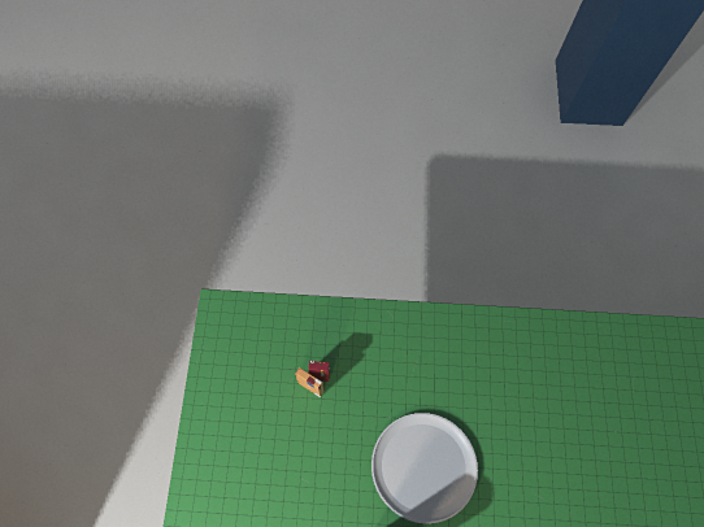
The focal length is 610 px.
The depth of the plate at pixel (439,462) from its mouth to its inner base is 0.009 meters.
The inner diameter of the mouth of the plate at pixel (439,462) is 0.161 meters.
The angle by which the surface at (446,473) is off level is 0°.
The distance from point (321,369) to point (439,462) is 0.240 meters.
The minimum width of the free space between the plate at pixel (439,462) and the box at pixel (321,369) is 0.120 meters.
